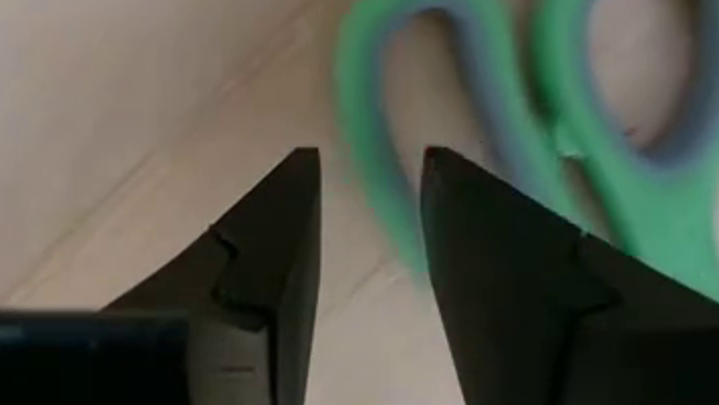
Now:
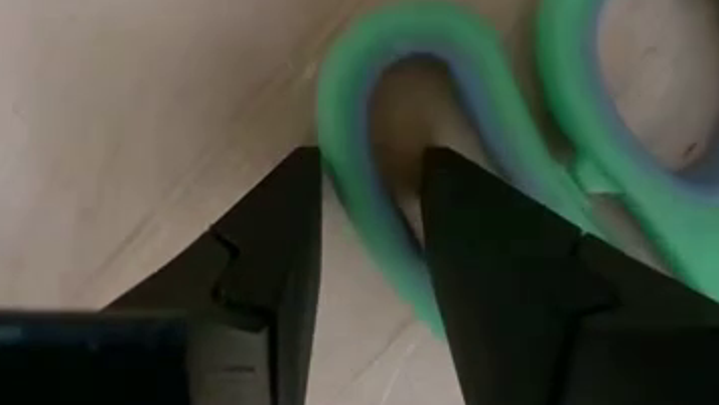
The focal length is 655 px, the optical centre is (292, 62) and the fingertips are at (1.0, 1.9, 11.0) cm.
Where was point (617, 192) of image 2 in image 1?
[582, 156]
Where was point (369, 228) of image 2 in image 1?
[359, 171]
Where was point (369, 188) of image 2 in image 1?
[370, 134]
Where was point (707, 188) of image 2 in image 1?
[662, 163]
